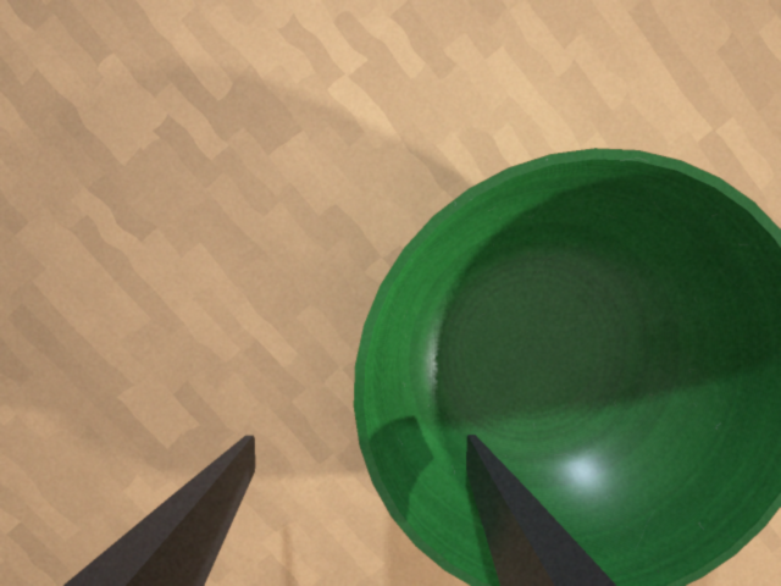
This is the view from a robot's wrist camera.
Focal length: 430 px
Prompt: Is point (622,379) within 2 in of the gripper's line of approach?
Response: No

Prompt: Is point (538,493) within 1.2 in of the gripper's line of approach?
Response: No

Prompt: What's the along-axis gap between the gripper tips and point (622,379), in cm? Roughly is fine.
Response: 2 cm

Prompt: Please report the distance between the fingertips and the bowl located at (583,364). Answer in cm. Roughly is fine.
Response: 10 cm

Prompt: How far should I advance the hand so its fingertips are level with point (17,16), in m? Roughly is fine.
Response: 0.03 m

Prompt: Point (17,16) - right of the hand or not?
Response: No

